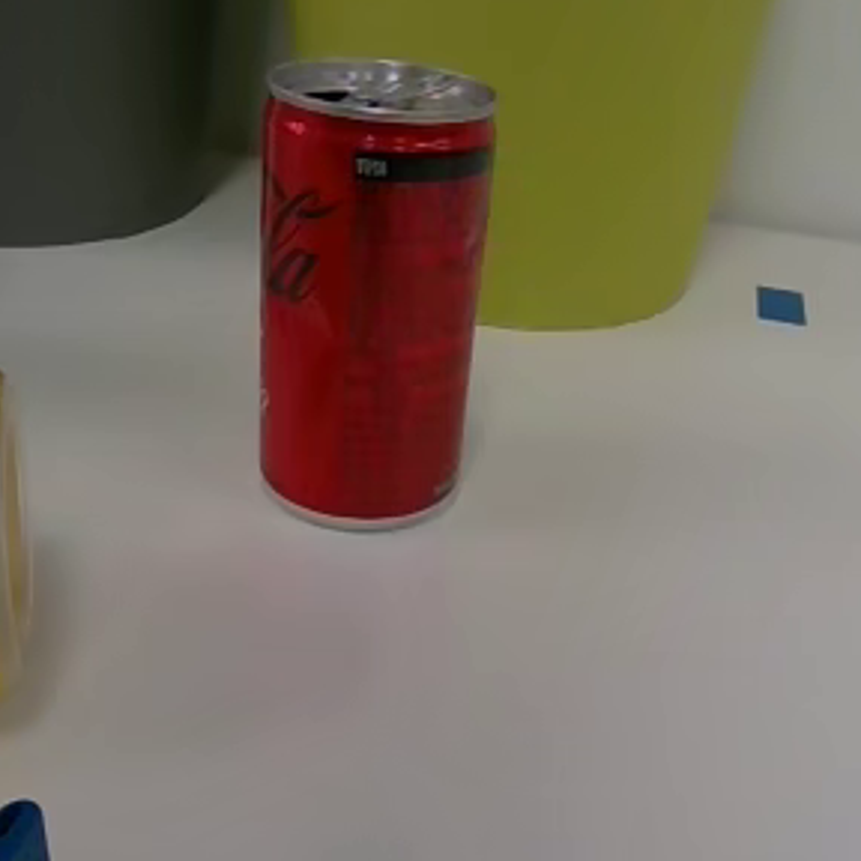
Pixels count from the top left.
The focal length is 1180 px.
Longest visible extent of the short red can? Give it in cm. Tell me briefly.
Measured along its longest side, the short red can is about 11.0 centimeters.
How much jaw opening does the short red can require? Give it in cm. Tell me briefly.
A gripper closing on the short red can needs an opening of about 4.9 centimeters.
